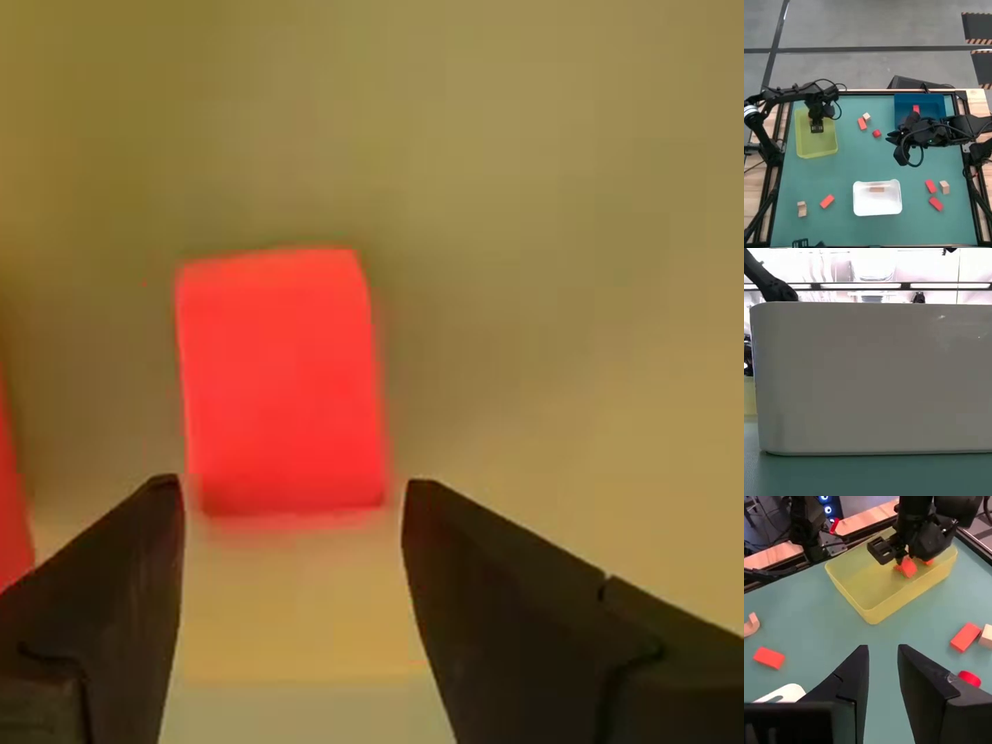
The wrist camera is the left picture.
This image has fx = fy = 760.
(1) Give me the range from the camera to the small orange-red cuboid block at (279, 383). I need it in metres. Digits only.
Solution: 0.103
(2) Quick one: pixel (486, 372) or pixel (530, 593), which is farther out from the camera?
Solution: pixel (486, 372)
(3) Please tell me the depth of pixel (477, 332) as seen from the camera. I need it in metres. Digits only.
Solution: 0.132
